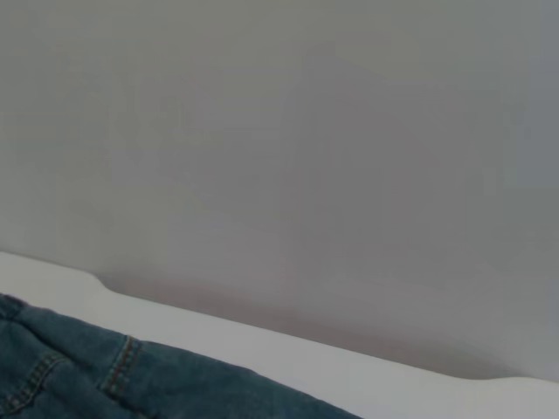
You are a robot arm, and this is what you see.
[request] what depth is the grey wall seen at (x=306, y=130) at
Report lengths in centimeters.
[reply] That's 39.7 cm.
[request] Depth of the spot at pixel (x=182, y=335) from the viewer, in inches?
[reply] Estimated at 16.7 in.
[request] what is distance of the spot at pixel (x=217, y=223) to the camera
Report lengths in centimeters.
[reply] Depth: 45.6 cm.
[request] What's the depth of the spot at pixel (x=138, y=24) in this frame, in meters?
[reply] Depth: 0.422 m.
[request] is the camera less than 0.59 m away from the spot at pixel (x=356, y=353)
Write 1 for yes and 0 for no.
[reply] 1
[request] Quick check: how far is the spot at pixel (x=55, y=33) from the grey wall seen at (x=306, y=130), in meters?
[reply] I get 0.237 m.
